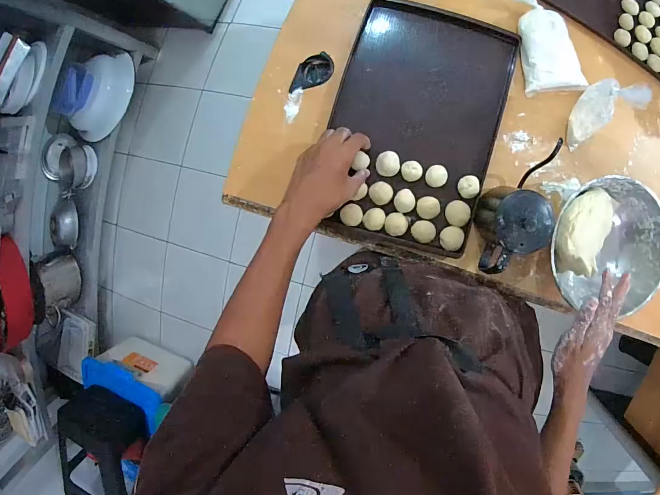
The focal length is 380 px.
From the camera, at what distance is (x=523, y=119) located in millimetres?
500

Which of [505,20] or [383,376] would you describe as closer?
[383,376]

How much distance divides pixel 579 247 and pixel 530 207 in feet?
0.328

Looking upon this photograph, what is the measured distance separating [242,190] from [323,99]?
18.8cm

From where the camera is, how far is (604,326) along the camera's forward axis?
1.199ft

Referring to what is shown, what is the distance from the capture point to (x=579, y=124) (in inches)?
17.29

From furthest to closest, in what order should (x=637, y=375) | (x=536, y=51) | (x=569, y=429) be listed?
(x=637, y=375) > (x=536, y=51) > (x=569, y=429)

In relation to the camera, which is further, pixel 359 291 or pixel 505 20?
pixel 505 20

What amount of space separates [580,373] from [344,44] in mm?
572

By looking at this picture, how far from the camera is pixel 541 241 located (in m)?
0.419

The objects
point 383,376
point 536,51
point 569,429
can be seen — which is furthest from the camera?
point 536,51

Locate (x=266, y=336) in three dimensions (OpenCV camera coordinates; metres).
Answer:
(-0.071, 0.092, 0.392)

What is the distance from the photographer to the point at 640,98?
0.450 m

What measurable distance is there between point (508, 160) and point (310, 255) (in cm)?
91.4

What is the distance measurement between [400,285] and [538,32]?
1.423 ft

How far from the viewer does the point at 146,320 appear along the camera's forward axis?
4.854 ft

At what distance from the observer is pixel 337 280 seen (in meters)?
0.474

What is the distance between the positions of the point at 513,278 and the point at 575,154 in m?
0.229

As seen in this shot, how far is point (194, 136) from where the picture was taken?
1356 mm

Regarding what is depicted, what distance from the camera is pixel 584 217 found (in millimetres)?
423

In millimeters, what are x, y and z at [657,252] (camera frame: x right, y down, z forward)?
(512, -6, 431)

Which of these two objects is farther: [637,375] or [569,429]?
[637,375]

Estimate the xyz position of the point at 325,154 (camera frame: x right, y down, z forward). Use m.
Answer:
(-0.009, -0.115, 0.458)
